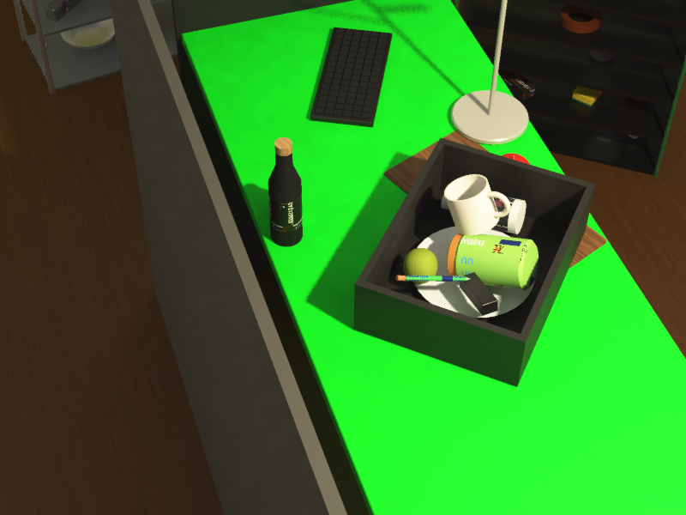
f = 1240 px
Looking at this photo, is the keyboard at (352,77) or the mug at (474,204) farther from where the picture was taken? keyboard
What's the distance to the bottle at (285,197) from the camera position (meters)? 2.20
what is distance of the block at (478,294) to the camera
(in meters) 2.12
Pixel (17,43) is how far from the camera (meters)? 4.04
